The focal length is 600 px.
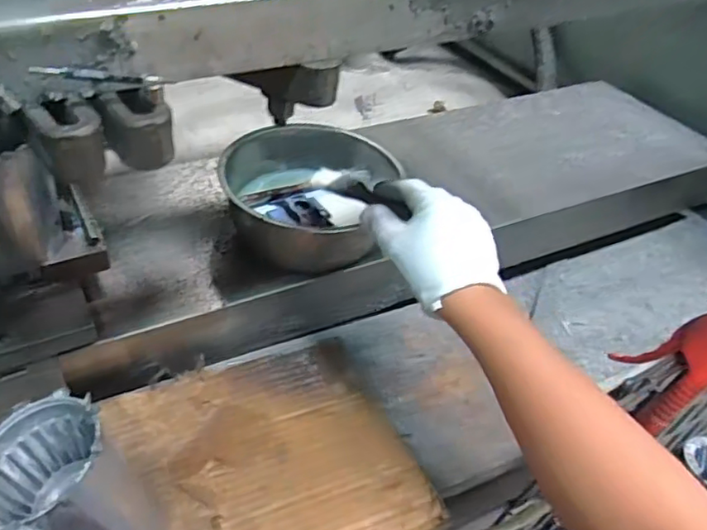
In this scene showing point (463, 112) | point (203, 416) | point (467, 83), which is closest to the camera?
point (203, 416)

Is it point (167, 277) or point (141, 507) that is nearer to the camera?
point (141, 507)

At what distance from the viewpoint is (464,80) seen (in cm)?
127.9

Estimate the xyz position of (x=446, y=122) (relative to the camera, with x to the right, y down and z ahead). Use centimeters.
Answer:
(12.6, -20.0, 87.8)

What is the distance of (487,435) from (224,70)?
0.402 m

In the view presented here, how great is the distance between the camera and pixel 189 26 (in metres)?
0.301

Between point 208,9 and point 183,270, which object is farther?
point 183,270

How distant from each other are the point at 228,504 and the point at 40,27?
367 mm

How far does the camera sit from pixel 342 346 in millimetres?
612

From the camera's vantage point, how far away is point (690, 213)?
968mm

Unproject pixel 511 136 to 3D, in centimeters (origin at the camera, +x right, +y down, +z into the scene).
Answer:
(20.5, -17.2, 84.3)

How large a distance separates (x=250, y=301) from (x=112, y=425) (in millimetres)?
174

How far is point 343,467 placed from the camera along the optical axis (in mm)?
509

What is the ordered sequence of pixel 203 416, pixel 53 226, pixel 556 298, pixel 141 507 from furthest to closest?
pixel 556 298
pixel 203 416
pixel 53 226
pixel 141 507

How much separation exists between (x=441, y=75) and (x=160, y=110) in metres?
1.089

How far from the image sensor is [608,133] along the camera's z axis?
34.51 inches

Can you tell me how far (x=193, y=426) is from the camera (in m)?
0.515

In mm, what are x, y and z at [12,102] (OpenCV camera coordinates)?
(-164, -78, 272)

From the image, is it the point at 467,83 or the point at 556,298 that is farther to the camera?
the point at 467,83

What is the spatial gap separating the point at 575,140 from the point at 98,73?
0.695m

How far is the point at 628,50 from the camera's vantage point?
100.7 centimetres

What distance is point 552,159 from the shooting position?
796 mm

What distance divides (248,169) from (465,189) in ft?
0.880
